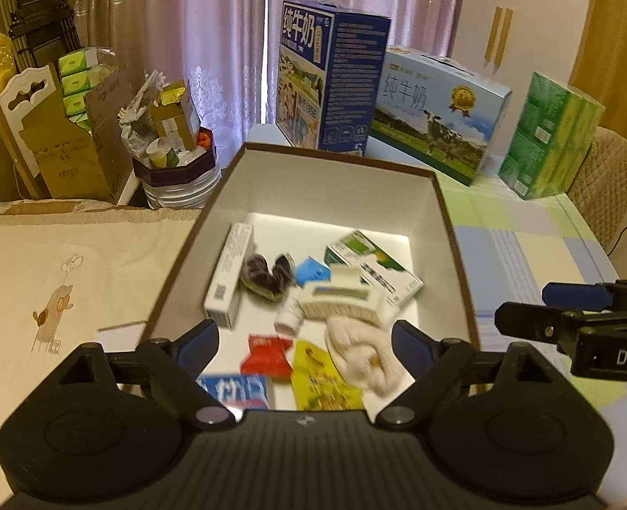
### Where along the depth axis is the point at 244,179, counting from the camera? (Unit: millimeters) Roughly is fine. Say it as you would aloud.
three hundred ninety-nine millimetres

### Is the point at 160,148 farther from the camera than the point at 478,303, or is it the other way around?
the point at 160,148

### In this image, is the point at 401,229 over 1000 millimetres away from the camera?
nope

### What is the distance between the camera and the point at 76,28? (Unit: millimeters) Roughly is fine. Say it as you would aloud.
nine hundred fifty-four millimetres

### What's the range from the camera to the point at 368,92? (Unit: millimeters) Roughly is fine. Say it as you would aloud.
four hundred thirty millimetres

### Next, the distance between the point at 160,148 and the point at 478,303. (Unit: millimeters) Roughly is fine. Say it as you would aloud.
nine hundred thirty-seven millimetres

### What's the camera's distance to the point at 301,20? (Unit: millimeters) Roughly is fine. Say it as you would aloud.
four hundred seven millimetres

